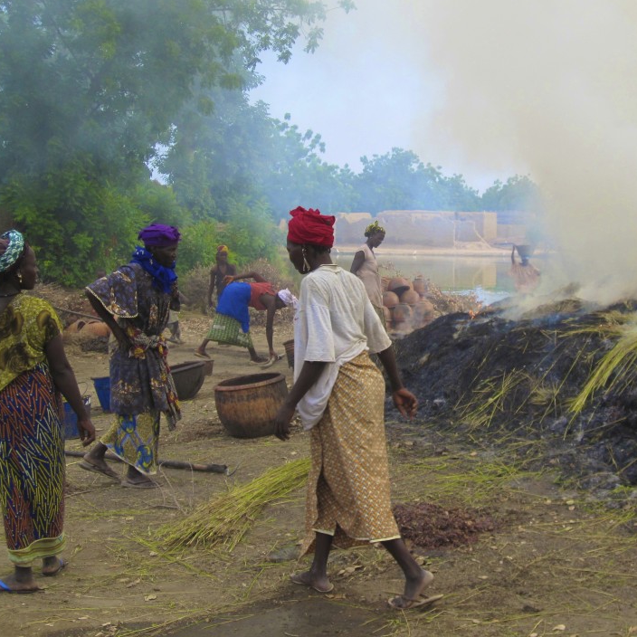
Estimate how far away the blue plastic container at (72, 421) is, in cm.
713.7
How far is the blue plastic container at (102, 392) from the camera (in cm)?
761.7
